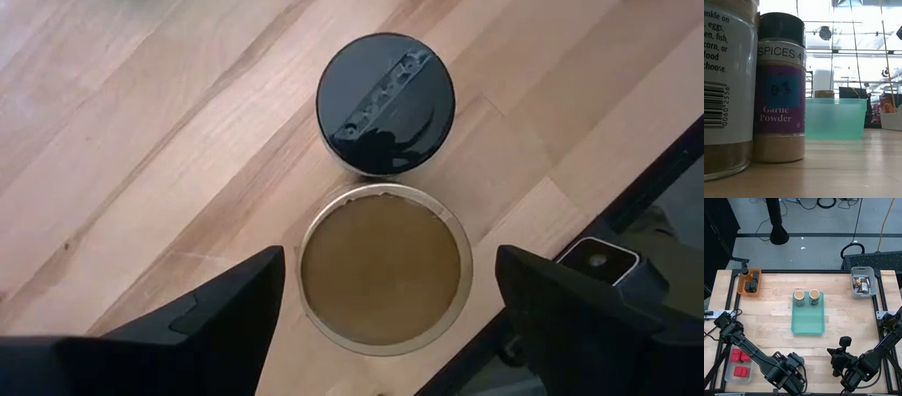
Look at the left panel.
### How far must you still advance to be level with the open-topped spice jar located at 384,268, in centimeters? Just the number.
0.9

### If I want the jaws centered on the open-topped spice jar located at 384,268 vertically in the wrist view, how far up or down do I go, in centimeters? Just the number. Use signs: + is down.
0.7

